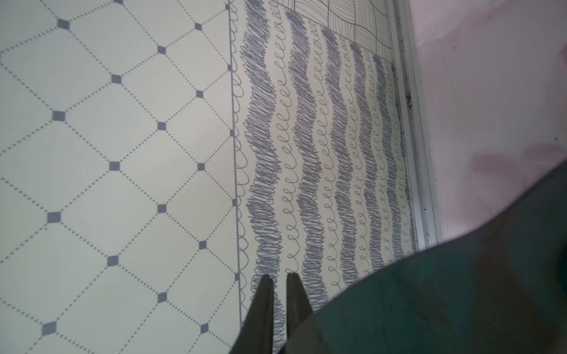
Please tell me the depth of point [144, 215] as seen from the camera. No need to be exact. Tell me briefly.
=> Looks like 0.14 metres.
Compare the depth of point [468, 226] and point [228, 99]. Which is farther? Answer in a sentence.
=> That's point [468, 226].
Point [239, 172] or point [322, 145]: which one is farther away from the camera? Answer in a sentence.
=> Point [322, 145] lies farther out.
